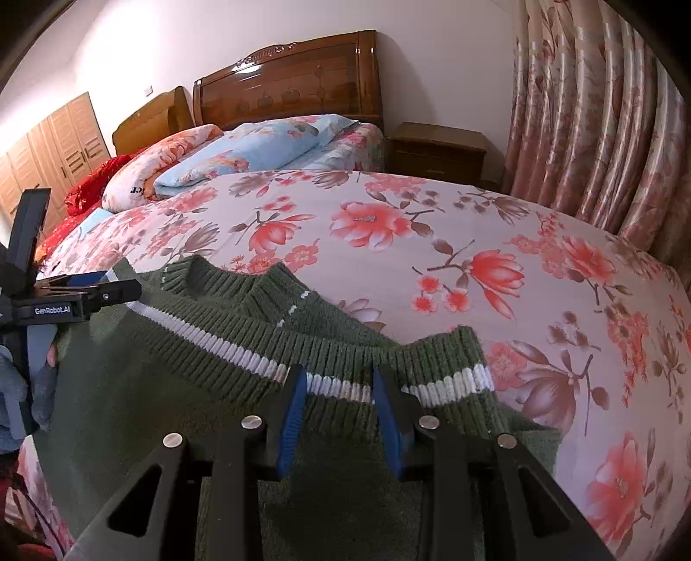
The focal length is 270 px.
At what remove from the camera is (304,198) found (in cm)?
28.2

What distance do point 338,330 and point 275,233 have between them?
0.454ft

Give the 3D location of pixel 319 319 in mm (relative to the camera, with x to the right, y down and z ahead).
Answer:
(-12, 11, 155)

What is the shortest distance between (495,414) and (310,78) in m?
1.716

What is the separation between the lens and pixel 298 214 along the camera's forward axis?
0.856ft

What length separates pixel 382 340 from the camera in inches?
5.65

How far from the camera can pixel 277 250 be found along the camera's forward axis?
0.226 m

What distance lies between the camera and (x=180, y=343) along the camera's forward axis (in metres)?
0.144

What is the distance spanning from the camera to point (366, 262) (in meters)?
0.201

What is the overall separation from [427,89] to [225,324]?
1578 mm

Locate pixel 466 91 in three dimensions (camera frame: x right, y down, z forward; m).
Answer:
(0.673, -1.119, 0.957)

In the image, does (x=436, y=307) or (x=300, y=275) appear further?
(x=300, y=275)

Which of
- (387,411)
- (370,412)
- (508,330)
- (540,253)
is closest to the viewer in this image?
(387,411)

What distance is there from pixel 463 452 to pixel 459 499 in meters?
0.018

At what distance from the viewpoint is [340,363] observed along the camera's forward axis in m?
0.132

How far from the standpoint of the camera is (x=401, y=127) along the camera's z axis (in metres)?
1.180

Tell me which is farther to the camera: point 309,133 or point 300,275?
point 309,133

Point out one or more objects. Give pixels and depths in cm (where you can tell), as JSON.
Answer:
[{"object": "nightstand", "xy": [436, 147], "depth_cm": 101.8}, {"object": "dark green knitted sweater", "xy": [182, 389], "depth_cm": 12.6}, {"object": "flowered curtain", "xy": [605, 121]}, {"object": "neck collar", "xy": [225, 281], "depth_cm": 19.6}, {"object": "flowered bedspread", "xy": [475, 242], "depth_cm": 20.2}, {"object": "wooden headboard", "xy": [294, 78], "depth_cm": 115.2}]
